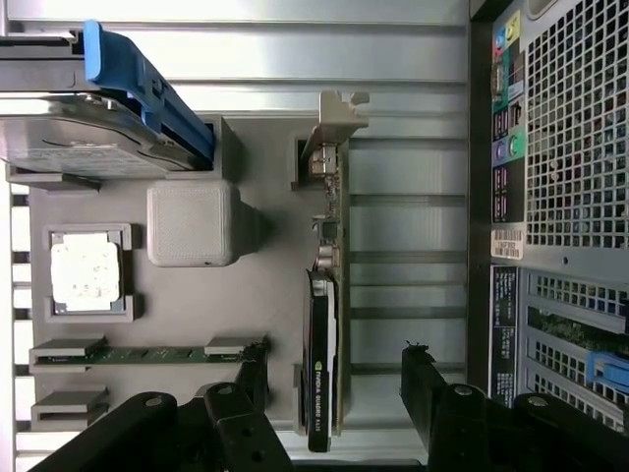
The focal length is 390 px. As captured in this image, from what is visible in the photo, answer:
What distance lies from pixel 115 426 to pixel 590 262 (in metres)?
0.186

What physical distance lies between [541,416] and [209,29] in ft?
0.936

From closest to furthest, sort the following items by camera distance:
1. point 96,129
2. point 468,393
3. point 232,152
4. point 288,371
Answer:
point 468,393 → point 96,129 → point 232,152 → point 288,371

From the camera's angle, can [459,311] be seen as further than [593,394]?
Yes

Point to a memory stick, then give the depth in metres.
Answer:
[138,354], 0.248 metres

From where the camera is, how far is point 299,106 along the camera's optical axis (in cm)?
26.8

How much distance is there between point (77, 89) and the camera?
0.114 meters

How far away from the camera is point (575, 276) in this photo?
178mm

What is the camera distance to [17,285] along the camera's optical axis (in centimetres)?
26.7

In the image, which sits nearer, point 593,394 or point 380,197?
point 593,394

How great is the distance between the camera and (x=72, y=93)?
0.114 m

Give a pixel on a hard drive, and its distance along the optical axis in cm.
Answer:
(70, 148), 16.3 cm

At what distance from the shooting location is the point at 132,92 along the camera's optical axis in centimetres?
11.6

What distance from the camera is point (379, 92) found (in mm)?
268

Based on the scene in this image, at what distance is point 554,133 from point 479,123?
68 mm

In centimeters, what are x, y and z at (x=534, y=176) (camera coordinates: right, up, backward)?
(11.9, 3.5, -20.7)

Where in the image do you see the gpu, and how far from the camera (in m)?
[320,370], 0.191 m

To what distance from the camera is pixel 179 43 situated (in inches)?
10.44

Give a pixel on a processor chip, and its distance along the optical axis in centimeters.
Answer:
(85,271), 24.6 centimeters

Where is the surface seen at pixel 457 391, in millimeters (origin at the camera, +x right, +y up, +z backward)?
(38, -40, -103)

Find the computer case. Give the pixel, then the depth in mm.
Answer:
(570, 148), 182 mm

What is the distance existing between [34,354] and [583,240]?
1.017 feet
